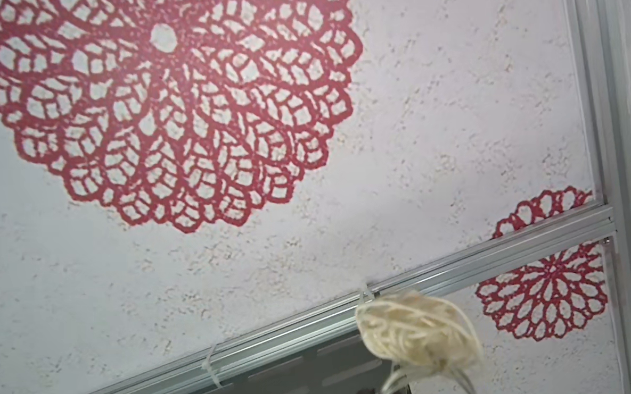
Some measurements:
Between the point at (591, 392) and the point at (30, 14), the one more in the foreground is the point at (30, 14).
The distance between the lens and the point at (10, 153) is 0.431 m.
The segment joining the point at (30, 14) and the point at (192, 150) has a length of 0.176 m.
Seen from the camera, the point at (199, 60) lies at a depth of 0.390 m.
